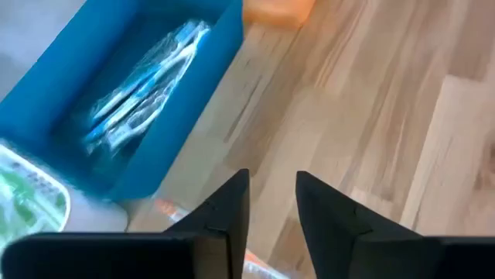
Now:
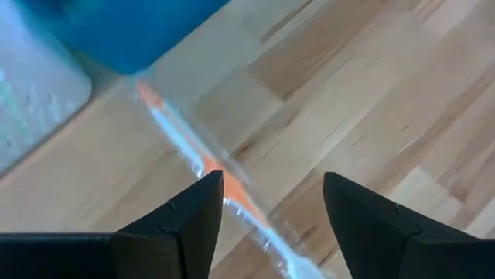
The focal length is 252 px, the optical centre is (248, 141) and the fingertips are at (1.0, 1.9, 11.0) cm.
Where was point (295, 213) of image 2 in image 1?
[285, 252]
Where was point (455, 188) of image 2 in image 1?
[383, 194]
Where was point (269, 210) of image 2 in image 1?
[268, 257]
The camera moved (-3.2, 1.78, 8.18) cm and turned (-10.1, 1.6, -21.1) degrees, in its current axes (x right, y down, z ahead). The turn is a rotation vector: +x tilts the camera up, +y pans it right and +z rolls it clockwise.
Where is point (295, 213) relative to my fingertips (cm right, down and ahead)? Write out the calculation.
Same point in image 1: (285, 252)
Lens distortion: small
With the camera's turn undone = (285, 252) rotated by (10.1, -1.6, 21.1) degrees = (244, 207)
Shift in x = 244 - 295 = -51 px
Pixels from centre = 244 - 248 = -4 px
Depth = (focal length × move right - pixels from centre × move ahead) / shift = (252 × (-3.2) - (-4) × 8.18) / (-51) = (-806.4 - (-32.72)) / (-51) = -773.68 / (-51) = 15.2 cm
Right of the camera = (x - centre x) × depth / focal length = (295 - 248) × 15.2 / 252 = 2.8 cm
Down from the camera = (y - centre y) × depth / focal length = (213 - 141) × 15.2 / 252 = 4.3 cm
From the fingertips = (right, down, depth) - fingertips = (2.8, 4.3, 15.2) - (1.0, 1.9, 11.0) = (1.8, 2.4, 4.2) cm
If I closed now, would that point be between the fingertips? no
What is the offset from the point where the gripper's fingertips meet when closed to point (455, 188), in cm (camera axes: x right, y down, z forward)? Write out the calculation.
Same point in image 1: (383, 194)
Lens distortion: small
With the camera's turn undone = (383, 194) rotated by (10.1, -1.6, 21.1) degrees = (351, 191)
Shift in x = 351 - 455 = -104 px
Pixels from centre = 351 - 248 = 103 px
Depth = (focal length × move right - pixels from centre × move ahead) / shift = (252 × (-3.2) - 103 × 8.18) / (-104) = (-806.4 - 842.54) / (-104) = -1648.94 / (-104) = 15.9 cm
Right of the camera = (x - centre x) × depth / focal length = (455 - 248) × 15.9 / 252 = 13.1 cm
Down from the camera = (y - centre y) × depth / focal length = (188 - 141) × 15.9 / 252 = 3.0 cm
From the fingertips = (right, down, depth) - fingertips = (13.1, 3.0, 15.9) - (1.0, 1.9, 11.0) = (12.1, 1.1, 4.9) cm
If I closed now, would that point be between the fingertips? no
